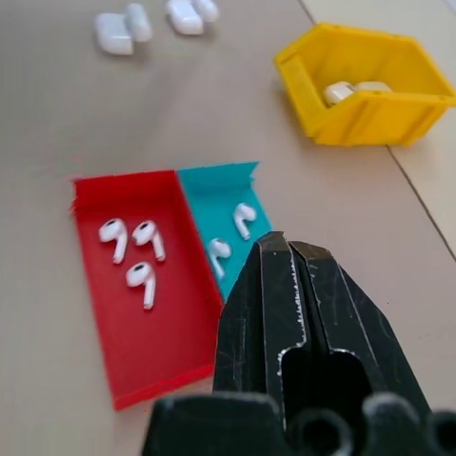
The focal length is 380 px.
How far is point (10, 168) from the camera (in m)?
0.28
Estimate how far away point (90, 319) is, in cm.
24.0
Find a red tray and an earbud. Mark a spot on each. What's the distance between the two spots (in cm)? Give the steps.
Red tray: at (158, 350), depth ≈ 23.8 cm
Earbud: at (114, 229), depth ≈ 26.7 cm
Gap across the image ≈ 8.6 cm
Depth gap = 26.7 - 23.8 = 2.9 cm
Straight-line distance = √(gap across the image² + depth gap²) = √(8.6² + 2.9²) = 9.1 cm
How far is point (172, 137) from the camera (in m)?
0.35
